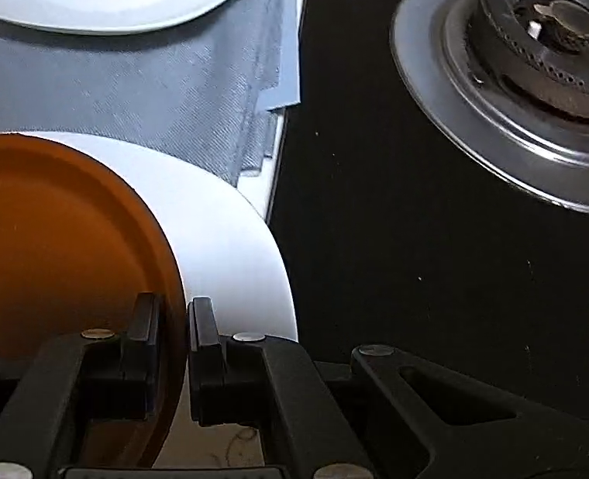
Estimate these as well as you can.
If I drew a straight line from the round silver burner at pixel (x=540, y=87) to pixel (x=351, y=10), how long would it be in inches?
approx. 5 inches
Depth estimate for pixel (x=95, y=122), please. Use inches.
approx. 10 inches
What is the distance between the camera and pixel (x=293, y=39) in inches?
approx. 12 inches
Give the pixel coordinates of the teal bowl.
no teal bowl visible
